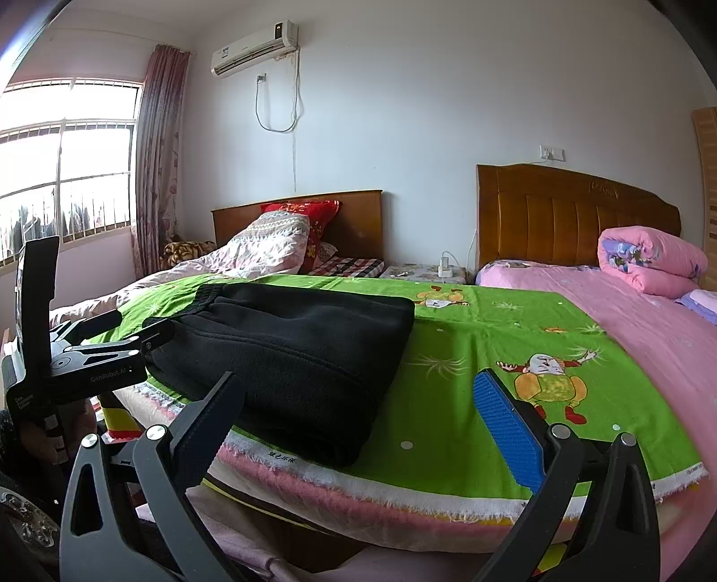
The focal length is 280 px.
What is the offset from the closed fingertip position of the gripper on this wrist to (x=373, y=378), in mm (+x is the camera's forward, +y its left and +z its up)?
(95, -9, -31)

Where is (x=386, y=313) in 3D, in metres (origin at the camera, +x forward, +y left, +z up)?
(0.365, -0.034, -0.021)

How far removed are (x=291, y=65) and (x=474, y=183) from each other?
1673 mm

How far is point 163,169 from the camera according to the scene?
1.878 metres

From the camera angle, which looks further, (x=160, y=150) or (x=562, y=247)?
(x=160, y=150)

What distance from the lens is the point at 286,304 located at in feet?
1.208

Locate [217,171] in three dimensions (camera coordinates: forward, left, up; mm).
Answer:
(2018, 1251, 1104)

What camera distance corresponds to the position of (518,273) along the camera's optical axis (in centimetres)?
109.6

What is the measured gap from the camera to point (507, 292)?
0.580 meters

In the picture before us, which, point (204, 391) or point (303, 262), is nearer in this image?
point (204, 391)

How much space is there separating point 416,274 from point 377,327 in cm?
126.4

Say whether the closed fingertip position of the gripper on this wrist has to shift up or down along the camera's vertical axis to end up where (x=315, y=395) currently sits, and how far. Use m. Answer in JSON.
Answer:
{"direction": "down", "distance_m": 0.032}

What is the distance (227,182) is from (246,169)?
22.5 cm

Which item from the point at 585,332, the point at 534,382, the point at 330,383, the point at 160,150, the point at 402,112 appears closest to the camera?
the point at 330,383

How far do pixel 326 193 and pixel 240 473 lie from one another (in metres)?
1.843

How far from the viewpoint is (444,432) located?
211mm

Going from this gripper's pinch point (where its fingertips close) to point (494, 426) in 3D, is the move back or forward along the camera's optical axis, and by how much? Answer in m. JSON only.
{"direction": "back", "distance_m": 0.041}

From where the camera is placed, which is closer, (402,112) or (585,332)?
(585,332)

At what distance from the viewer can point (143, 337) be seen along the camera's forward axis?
6.16 inches

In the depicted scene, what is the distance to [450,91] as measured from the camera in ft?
4.414

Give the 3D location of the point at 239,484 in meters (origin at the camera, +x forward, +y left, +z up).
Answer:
(0.171, 0.098, -0.151)

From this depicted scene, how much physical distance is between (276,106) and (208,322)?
83.44 inches

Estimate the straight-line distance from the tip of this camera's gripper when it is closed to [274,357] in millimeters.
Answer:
106

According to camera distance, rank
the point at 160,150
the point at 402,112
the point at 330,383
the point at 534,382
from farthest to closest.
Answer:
1. the point at 160,150
2. the point at 402,112
3. the point at 534,382
4. the point at 330,383

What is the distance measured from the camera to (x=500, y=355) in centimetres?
32.3

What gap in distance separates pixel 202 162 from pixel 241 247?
126.6 centimetres

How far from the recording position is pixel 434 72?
132.5cm
